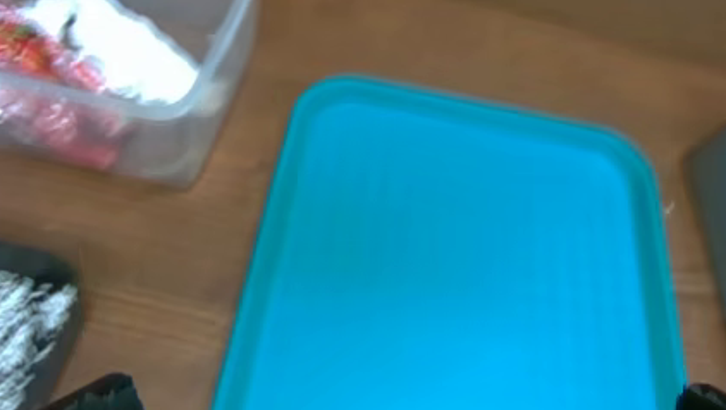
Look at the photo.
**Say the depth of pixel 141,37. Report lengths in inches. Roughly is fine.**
17 inches

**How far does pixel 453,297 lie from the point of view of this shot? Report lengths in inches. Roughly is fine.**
15 inches

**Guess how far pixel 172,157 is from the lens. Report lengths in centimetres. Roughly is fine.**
37 centimetres

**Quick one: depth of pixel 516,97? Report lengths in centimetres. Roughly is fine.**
50 centimetres

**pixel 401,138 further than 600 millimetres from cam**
No

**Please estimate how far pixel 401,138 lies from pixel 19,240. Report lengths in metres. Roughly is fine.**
0.27 metres

